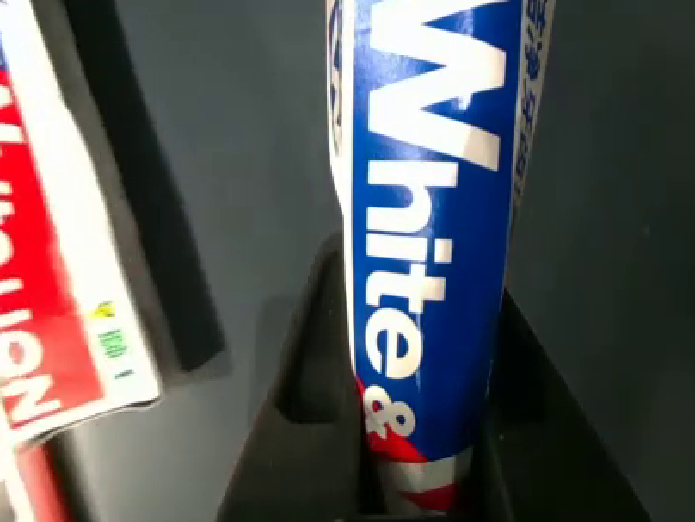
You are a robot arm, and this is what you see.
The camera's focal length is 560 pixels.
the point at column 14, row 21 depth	0.139 metres
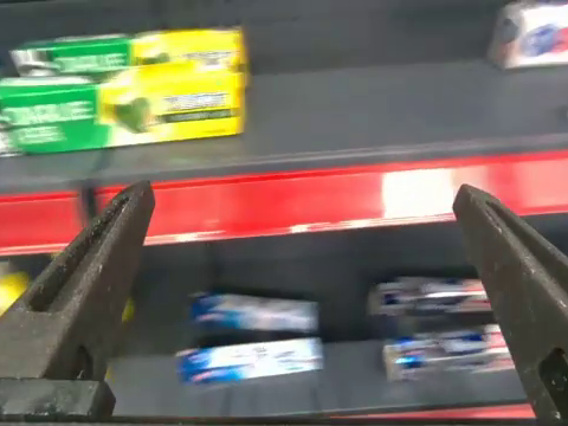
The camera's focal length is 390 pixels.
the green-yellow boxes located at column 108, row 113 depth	0.261 metres
